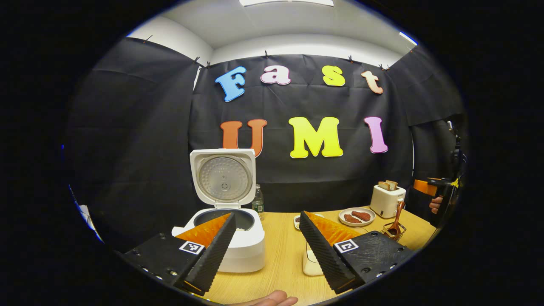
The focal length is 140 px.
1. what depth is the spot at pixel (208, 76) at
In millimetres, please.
Approximately 860 millimetres
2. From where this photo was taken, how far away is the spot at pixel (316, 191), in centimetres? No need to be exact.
Approximately 76 centimetres
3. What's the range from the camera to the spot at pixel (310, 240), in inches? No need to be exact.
Approximately 4 inches
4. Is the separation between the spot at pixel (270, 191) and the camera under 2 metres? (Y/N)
Y
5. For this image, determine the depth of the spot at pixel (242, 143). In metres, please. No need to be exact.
Approximately 0.83 metres
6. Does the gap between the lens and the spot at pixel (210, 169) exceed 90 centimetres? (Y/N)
N
